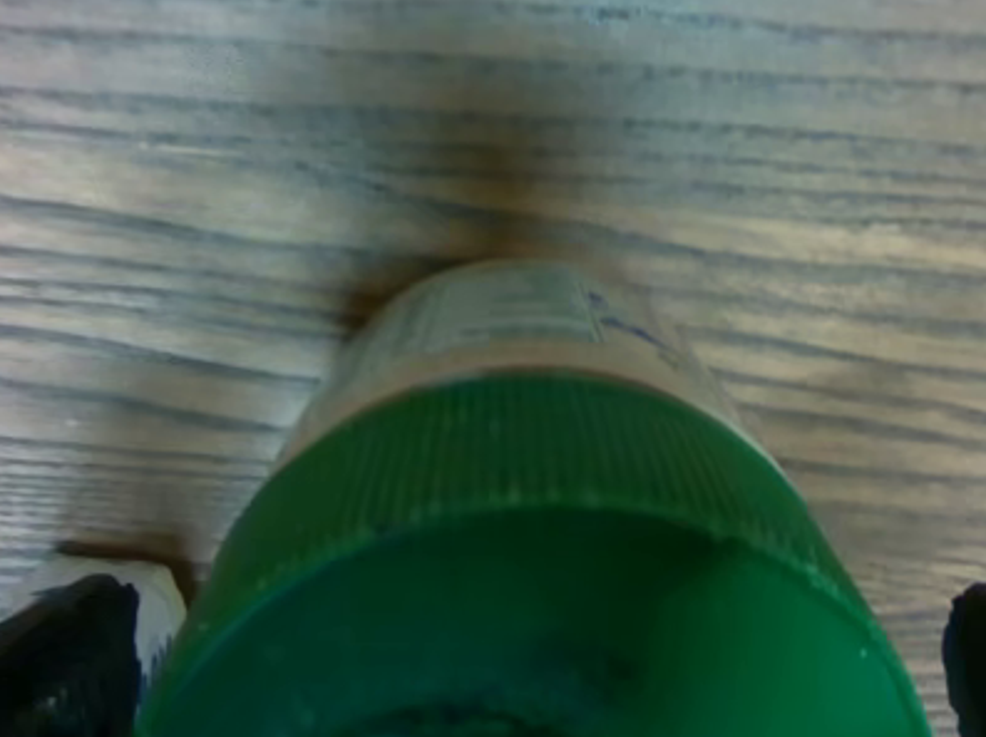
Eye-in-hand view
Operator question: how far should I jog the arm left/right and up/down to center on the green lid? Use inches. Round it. Left 0 in and up 1 in.
